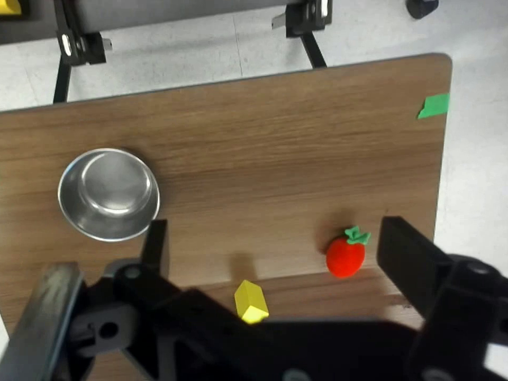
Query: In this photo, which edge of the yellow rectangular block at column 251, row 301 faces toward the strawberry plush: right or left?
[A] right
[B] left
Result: [A] right
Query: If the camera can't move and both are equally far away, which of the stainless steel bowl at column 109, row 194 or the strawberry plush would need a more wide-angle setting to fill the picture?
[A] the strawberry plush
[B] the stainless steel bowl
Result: [B] the stainless steel bowl
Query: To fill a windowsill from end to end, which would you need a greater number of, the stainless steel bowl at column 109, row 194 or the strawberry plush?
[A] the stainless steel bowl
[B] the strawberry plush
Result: [B] the strawberry plush
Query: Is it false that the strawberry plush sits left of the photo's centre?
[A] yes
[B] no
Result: [A] yes
